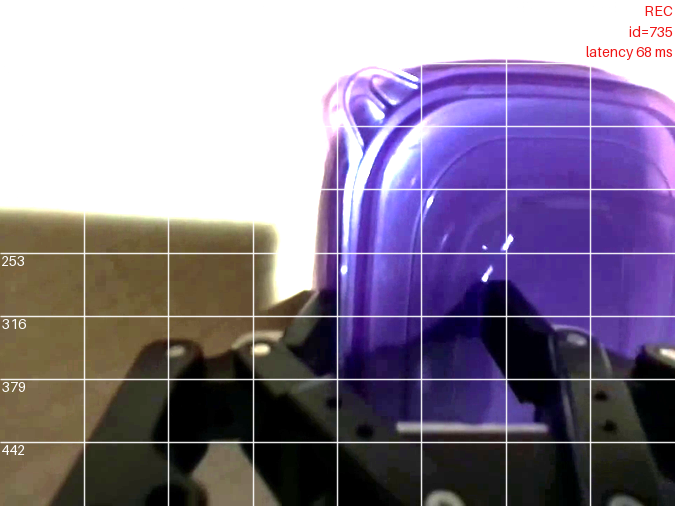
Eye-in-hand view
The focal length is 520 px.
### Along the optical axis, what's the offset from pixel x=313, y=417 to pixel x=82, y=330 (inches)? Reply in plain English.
I'd say 1.8 inches.

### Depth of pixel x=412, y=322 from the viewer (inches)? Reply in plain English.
Approximately 6.2 inches.

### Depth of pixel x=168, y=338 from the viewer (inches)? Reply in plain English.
About 5.9 inches.

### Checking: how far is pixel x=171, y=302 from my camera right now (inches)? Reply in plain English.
Close to 5.9 inches.

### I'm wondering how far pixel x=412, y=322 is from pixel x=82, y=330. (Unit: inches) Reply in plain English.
I'd say 3.7 inches.

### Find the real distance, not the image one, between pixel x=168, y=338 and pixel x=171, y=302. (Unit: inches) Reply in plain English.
Around 0.4 inches, point to point.

